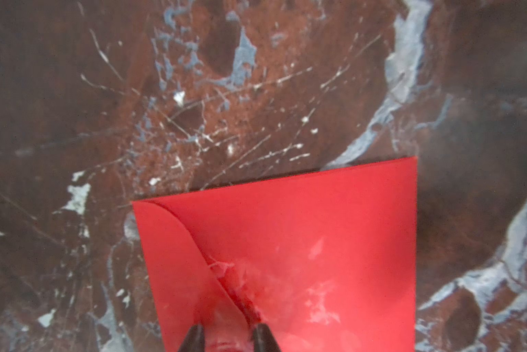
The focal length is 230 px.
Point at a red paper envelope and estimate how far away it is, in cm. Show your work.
Position in the image: (293, 253)
Edge pixels: (159, 322), (414, 282)
Size in the image = √((414 - 159)² + (322 - 282)²) = 258 px
Actual size ≈ 11.0 cm
Distance from the camera = focal length × actual size / size in the image = 230 × 11.0 / 258 = 9.8 cm
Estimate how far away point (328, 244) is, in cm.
9.4
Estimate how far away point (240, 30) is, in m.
0.082
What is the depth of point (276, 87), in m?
0.085
